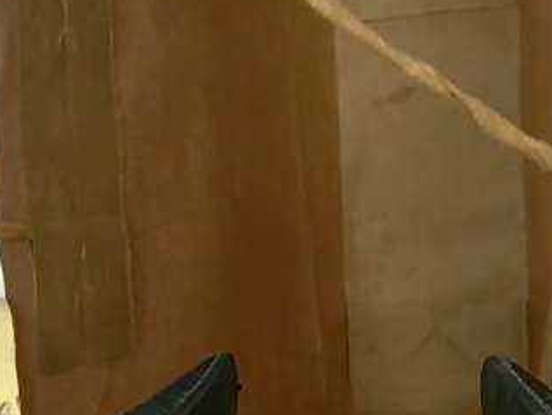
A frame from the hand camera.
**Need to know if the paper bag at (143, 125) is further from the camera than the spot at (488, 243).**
no

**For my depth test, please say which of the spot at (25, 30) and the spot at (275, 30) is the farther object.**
spot at (275, 30)

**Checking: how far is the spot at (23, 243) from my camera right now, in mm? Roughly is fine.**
199

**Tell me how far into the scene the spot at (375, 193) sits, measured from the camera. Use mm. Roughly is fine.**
422

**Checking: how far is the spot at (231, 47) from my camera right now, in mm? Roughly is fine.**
318

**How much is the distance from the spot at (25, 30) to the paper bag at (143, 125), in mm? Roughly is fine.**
55

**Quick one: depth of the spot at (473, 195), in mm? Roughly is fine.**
399

